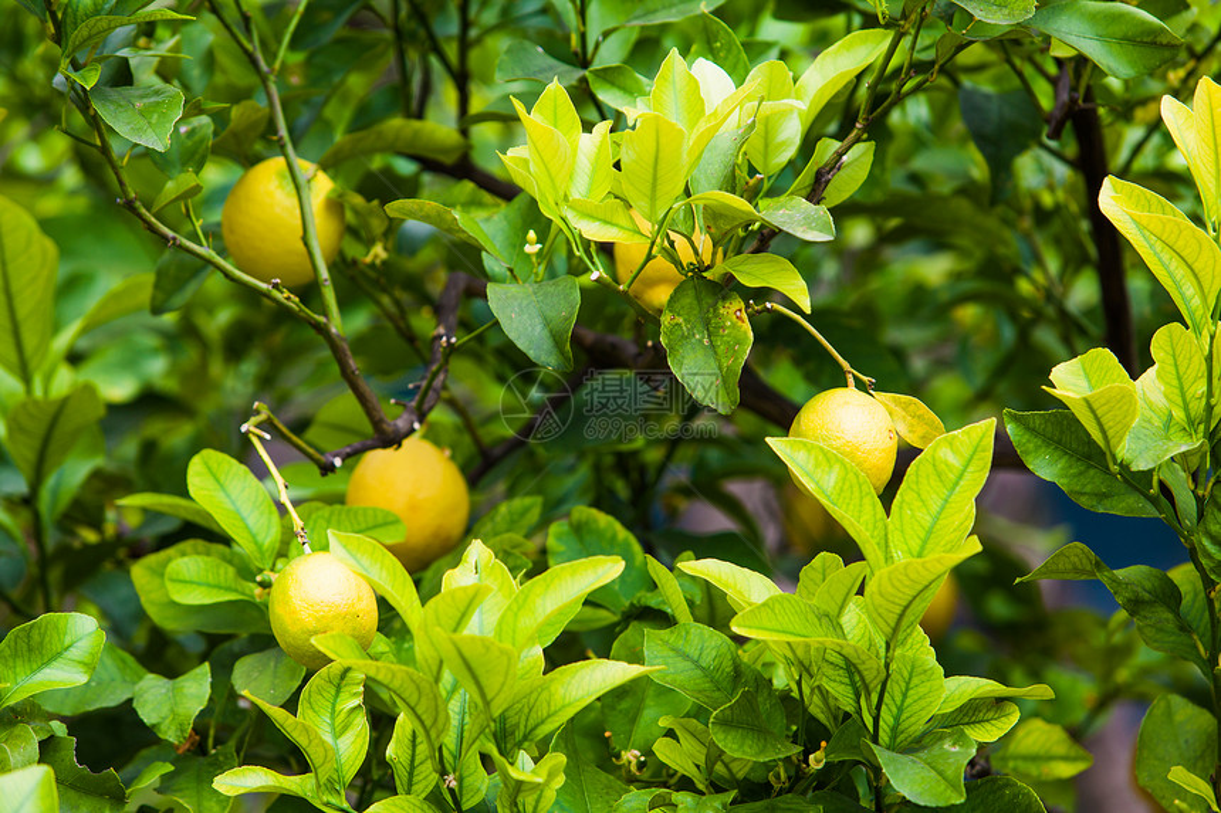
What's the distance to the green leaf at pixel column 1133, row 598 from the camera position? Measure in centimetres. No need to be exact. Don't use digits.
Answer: sixty-eight centimetres
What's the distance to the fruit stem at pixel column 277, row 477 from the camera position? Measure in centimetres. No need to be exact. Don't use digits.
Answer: seventy-three centimetres
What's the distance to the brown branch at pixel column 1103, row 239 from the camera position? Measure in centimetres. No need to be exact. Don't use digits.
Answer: ninety-six centimetres
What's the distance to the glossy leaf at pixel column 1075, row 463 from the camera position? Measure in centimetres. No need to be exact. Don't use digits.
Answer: sixty-eight centimetres
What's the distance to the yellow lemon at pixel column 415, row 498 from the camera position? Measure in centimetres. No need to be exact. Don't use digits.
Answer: eighty-five centimetres
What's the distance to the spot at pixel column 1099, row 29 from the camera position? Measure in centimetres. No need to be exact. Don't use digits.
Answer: seventy-two centimetres
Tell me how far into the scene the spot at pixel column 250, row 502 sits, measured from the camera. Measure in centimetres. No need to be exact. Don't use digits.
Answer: seventy-six centimetres
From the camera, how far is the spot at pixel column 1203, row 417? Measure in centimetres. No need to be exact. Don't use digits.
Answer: sixty-six centimetres
